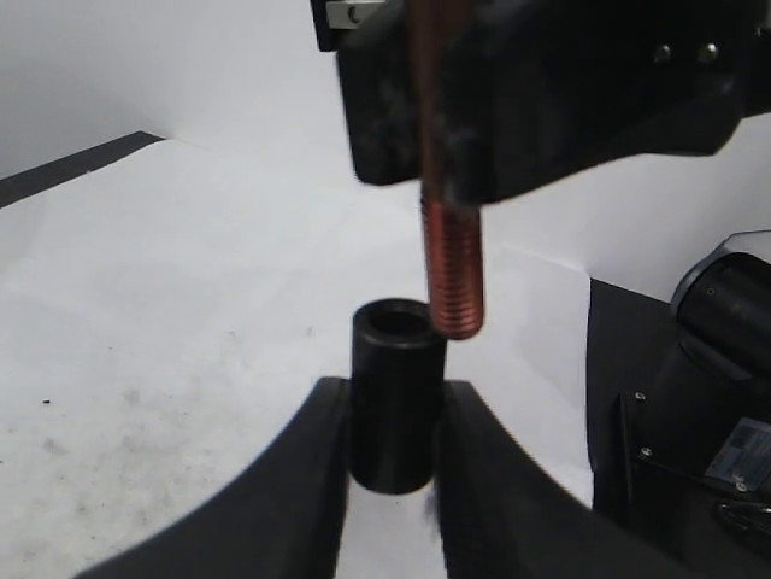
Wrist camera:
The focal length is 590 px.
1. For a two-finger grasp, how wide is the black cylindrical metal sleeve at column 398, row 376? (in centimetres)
Around 1.7 cm across.
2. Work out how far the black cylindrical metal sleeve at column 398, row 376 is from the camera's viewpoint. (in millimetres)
I'd estimate 106 mm.
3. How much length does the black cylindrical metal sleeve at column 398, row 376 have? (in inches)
1.5 in end to end.
